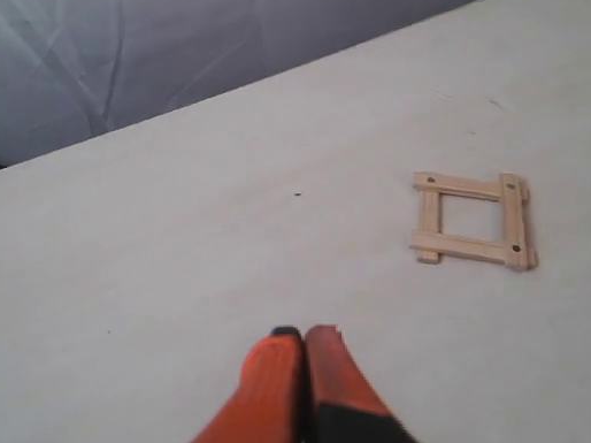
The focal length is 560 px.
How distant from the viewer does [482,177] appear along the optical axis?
1.909 feet

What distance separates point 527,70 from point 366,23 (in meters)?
0.288

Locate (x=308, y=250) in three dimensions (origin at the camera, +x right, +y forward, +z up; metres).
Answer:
(0.013, 0.536, -0.027)

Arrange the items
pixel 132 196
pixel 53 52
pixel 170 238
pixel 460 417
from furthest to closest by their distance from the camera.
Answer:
1. pixel 53 52
2. pixel 132 196
3. pixel 170 238
4. pixel 460 417

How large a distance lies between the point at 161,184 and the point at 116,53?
0.248 meters

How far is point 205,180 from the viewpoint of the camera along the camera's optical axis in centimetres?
60.6

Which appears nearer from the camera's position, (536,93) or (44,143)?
(536,93)

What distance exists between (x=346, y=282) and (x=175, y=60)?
451mm

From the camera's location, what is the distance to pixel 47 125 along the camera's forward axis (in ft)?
2.588

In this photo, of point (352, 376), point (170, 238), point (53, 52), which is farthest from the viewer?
point (53, 52)

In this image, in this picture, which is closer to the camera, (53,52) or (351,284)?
(351,284)

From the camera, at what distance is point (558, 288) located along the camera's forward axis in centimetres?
49.3

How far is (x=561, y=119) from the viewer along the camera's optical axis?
630mm

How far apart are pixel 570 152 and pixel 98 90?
1.956 feet

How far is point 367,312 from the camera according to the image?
48.9 cm

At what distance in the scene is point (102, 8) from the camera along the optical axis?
2.294 feet

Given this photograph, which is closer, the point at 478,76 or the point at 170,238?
the point at 170,238

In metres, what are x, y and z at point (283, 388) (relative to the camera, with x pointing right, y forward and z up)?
(-0.002, 0.090, -0.026)

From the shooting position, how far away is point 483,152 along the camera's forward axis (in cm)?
60.5

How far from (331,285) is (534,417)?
18.9 cm

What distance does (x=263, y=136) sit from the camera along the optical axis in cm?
64.5

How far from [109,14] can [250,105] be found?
0.697ft

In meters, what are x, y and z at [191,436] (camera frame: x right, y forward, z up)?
(-0.078, 0.431, -0.162)
